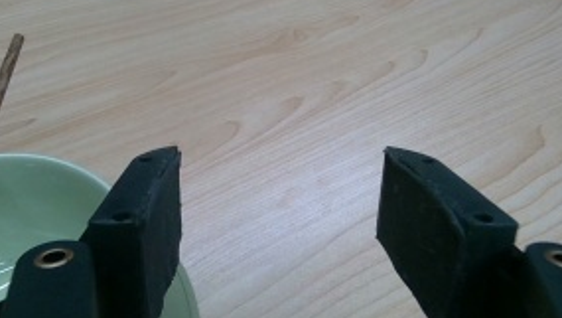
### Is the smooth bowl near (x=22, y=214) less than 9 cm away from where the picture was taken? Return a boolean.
false

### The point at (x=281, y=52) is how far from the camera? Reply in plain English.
Estimated at 32 cm.

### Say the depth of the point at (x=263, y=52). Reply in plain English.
Maybe 32 cm.

